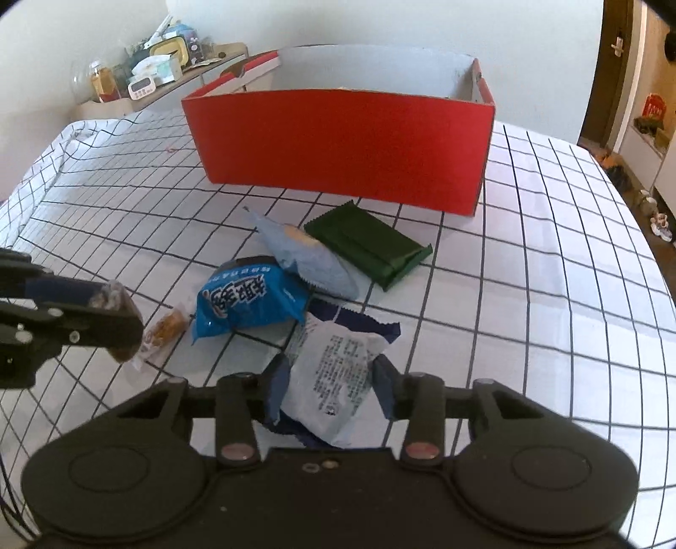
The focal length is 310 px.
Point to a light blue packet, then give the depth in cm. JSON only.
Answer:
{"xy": [304, 258], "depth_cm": 18.6}

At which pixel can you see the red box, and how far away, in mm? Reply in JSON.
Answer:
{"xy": [347, 148], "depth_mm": 239}

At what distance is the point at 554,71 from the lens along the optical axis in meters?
0.662

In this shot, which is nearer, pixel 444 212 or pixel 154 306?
pixel 154 306

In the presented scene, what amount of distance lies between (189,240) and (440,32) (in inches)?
40.60

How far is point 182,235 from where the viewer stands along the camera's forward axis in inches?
10.92

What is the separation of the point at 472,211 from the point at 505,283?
7.5 centimetres

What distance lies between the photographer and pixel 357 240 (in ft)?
0.755

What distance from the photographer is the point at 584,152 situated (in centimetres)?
33.6

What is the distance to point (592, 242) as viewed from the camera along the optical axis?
0.746 ft

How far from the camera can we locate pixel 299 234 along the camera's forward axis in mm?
196

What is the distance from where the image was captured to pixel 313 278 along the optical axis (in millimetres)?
190

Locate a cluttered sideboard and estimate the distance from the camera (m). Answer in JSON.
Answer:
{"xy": [161, 72], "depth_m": 0.668}

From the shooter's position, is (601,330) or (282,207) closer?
(601,330)

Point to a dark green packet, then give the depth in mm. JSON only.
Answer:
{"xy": [368, 249], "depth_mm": 224}

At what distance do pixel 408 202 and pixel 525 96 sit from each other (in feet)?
3.262

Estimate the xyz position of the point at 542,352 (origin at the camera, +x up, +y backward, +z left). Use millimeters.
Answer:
(-43, -173, -141)

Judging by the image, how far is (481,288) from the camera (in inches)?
8.25

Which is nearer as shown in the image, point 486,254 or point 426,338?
point 426,338

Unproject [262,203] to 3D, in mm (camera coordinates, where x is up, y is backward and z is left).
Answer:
(82, -292, 67)

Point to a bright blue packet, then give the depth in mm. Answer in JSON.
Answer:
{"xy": [249, 304], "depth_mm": 176}

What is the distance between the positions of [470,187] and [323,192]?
13.7 cm
